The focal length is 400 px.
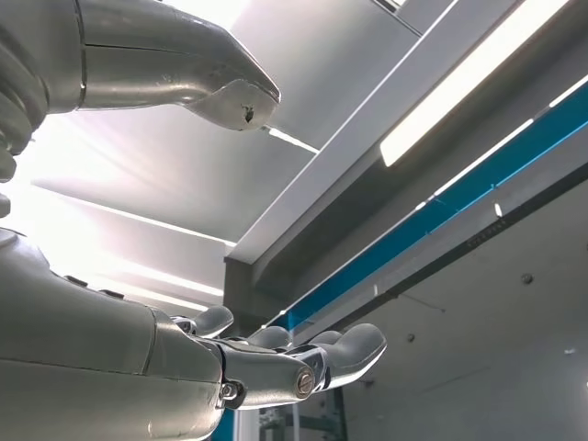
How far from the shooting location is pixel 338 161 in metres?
2.162

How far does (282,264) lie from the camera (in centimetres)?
239.6

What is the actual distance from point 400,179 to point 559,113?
3.141ft

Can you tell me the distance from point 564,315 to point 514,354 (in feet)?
0.794

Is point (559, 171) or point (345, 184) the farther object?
point (345, 184)

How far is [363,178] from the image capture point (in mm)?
2137

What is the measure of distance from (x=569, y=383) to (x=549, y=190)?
70.1cm

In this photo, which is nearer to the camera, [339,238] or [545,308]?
[545,308]

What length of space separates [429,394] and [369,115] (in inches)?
54.49

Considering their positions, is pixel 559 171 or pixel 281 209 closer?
pixel 559 171

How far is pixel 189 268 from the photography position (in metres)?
2.337

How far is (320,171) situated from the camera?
2174 millimetres

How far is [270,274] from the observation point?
2.430 m

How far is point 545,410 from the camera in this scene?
147.6cm

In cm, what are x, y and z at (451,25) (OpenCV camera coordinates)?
(74.4, -92.5, 190.6)

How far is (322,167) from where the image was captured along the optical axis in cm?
216.4

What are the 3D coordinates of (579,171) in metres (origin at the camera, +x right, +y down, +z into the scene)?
(0.989, -0.171, 1.408)

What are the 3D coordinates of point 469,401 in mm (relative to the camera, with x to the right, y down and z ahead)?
(743, 764, 1685)

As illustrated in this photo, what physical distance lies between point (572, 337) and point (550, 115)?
0.837m

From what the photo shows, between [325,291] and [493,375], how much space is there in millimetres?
769

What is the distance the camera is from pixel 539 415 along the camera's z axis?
58.38 inches
